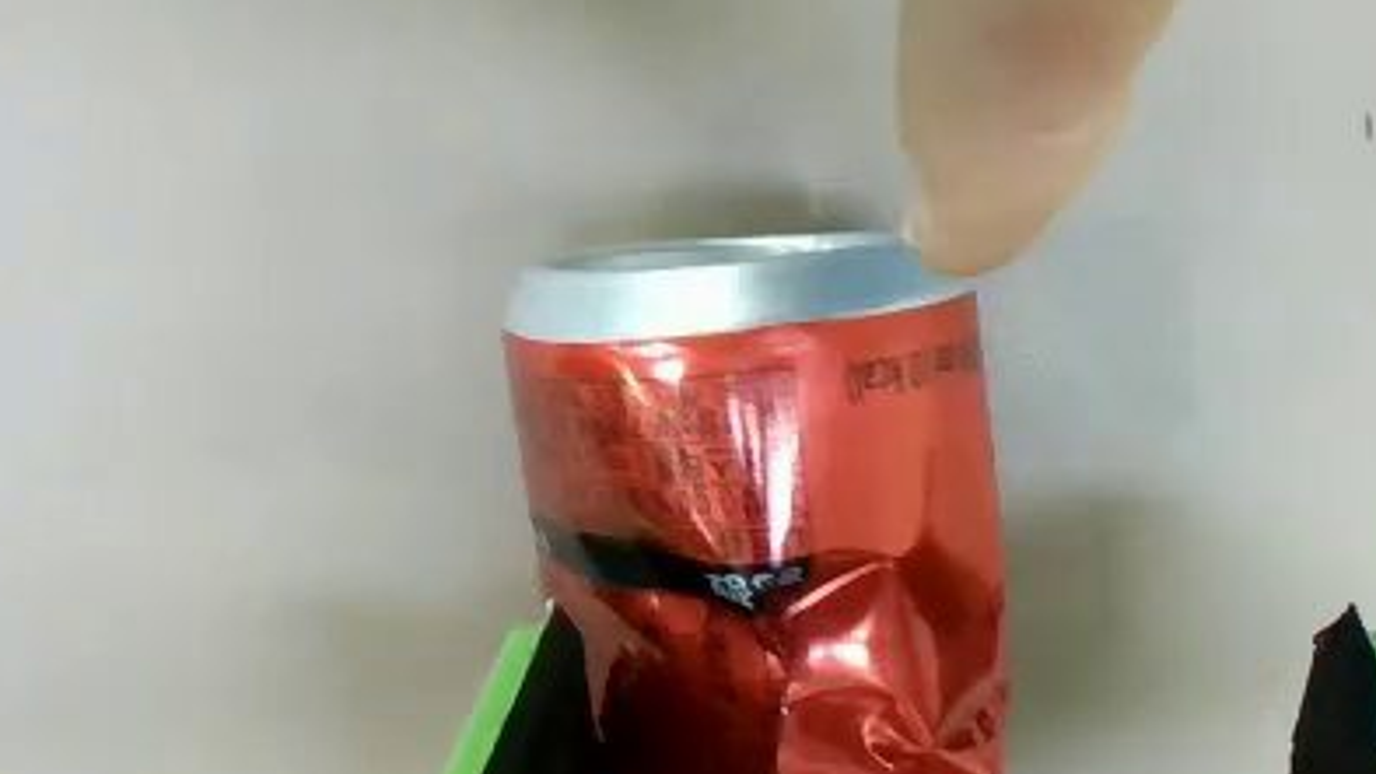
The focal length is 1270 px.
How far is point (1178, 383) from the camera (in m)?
0.173
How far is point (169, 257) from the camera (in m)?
0.148
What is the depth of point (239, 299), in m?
0.150
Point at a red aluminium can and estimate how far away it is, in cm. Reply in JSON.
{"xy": [751, 418], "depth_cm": 12.0}
